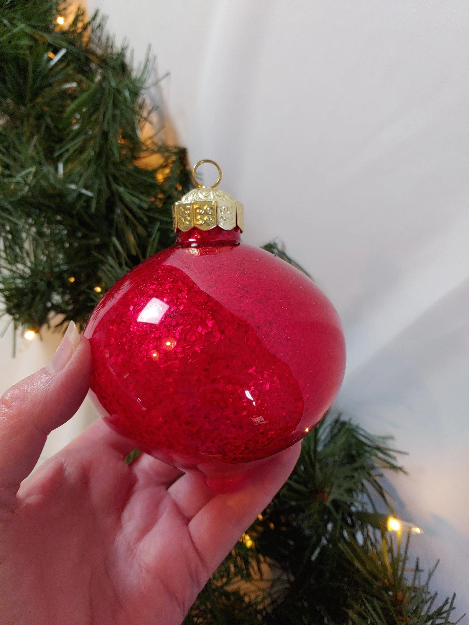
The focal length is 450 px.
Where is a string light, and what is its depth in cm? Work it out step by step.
Location: (401, 525)
Edge pixels: (388, 522), (423, 530)
Apparent span = sqrt((423 - 388)^2 + (530 - 522)^2) = 36 px
True span ≈ 1.7 cm
Distance = focal length * true span / apparent span = 450 * 1.7 / 36 = 21.2 cm
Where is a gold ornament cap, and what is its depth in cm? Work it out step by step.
Location: (207, 207)
Edge pixels: (172, 205), (243, 209)
Apparent span = sqrt((243 - 172)^2 + (209 - 205)^2) = 71 px
True span ≈ 2.5 cm
Distance = focal length * true span / apparent span = 450 * 2.5 / 71 = 15.8 cm
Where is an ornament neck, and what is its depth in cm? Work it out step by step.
Location: (208, 237)
Edge pixels: (176, 239), (240, 235)
Apparent span = sqrt((240 - 176)^2 + (239 - 235)^2) = 64 px
True span ≈ 2.2 cm
Distance = focal length * true span / apparent span = 450 * 2.2 / 64 = 15.5 cm
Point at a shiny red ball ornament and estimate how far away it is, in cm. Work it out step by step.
Location: (214, 347)
Edge pixels: (202, 187), (224, 489)
Apparent span = sqrt((224 - 202)^2 + (489 - 187)^2) = 303 px
True span ≈ 8.9 cm
Distance = focal length * true span / apparent span = 450 * 8.9 / 303 = 13.2 cm
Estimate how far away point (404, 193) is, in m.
0.188
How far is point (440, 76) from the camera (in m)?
0.168
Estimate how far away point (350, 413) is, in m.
0.241
